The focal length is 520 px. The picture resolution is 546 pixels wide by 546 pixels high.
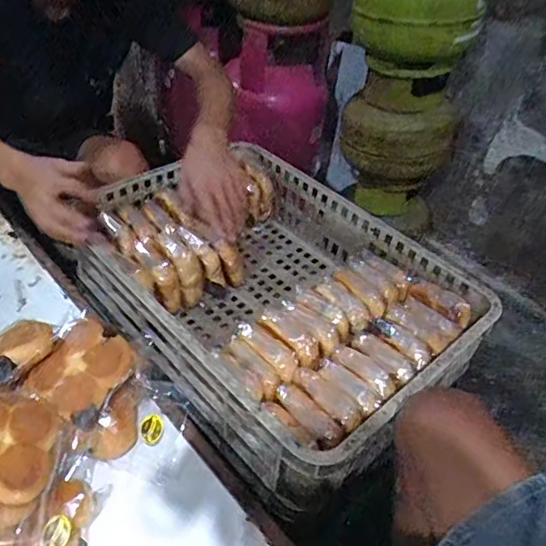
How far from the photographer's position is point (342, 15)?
121.5 centimetres

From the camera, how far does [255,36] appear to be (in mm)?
1154

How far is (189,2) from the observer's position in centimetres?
126.6

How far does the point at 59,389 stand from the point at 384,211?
0.939 meters

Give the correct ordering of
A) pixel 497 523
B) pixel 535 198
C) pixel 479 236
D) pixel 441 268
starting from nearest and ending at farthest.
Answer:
pixel 497 523 → pixel 441 268 → pixel 535 198 → pixel 479 236

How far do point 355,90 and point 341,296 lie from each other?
646 millimetres

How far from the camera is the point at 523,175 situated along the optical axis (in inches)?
44.93

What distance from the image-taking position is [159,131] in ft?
5.089

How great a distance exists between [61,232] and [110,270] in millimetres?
85

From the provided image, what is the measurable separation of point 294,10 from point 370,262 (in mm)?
709

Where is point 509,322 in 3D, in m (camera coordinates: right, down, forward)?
(0.548, 0.116, 1.203)

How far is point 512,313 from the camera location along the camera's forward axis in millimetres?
1234

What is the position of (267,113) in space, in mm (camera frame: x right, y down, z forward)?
(-14, -411, 1338)

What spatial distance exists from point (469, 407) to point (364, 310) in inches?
9.60

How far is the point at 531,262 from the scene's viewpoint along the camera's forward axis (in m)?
1.235

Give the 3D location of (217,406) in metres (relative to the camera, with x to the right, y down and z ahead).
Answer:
(-0.072, 0.173, 0.673)

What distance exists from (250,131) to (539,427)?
1.028 metres

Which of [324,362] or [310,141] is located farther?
[310,141]

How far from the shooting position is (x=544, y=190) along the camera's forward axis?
3.713 ft

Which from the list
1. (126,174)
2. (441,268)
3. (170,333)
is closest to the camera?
(170,333)

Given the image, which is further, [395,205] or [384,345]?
[395,205]

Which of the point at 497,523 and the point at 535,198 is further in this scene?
the point at 535,198

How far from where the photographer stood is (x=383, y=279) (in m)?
0.805
